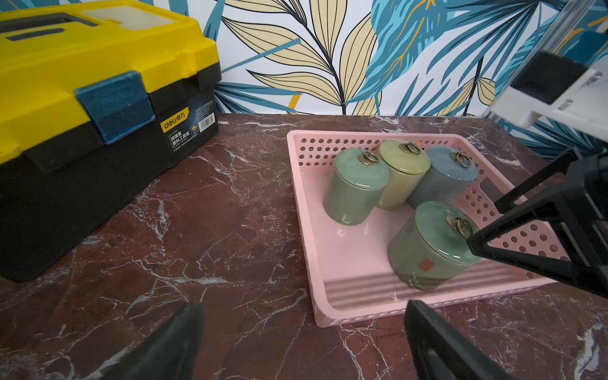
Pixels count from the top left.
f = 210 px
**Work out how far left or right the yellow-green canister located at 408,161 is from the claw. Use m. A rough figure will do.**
right 0.16 metres

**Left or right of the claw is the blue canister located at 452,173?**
right

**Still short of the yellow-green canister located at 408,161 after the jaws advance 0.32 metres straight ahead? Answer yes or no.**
no

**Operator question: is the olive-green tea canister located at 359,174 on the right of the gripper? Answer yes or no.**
yes

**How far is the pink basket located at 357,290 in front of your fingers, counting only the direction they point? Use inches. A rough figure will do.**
5 inches

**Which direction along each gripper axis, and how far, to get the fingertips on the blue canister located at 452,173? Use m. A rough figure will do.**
right 0.22 metres, down 0.04 metres, forward 0.23 metres

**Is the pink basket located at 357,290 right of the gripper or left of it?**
right

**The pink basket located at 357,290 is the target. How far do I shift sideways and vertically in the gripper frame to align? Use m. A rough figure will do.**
right 0.07 metres, down 0.15 metres

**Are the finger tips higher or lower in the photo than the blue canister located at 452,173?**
lower

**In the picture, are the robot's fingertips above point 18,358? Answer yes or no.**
yes

